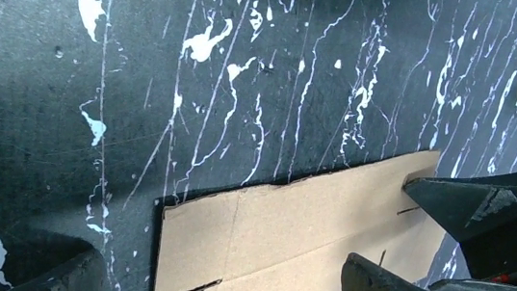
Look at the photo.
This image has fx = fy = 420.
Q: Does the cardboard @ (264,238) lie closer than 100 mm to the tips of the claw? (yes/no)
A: Yes
